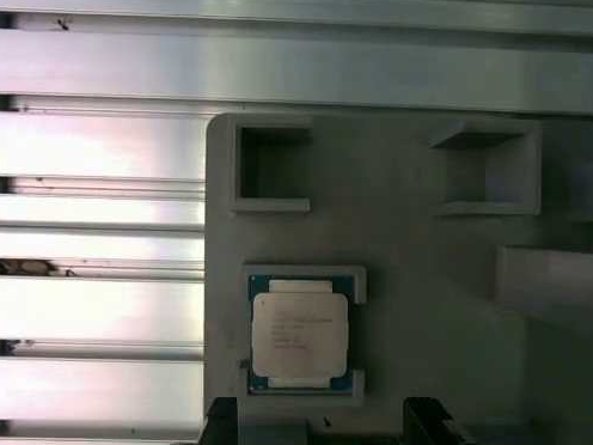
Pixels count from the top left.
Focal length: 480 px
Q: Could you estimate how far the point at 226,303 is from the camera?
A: 224 millimetres
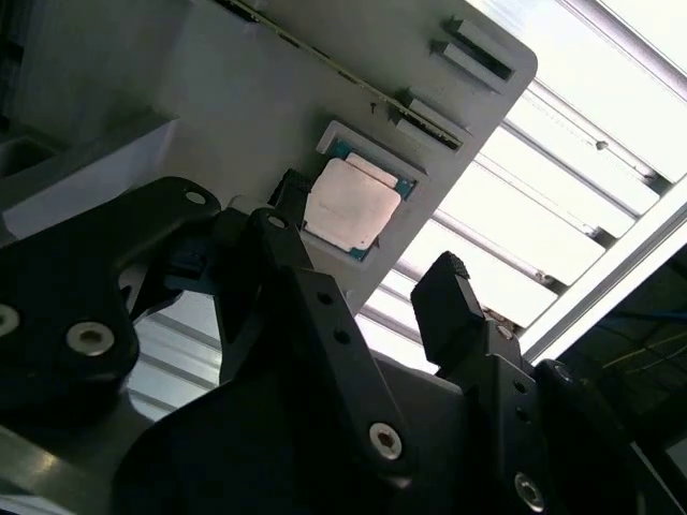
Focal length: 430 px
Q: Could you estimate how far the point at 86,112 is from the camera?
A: 215 millimetres
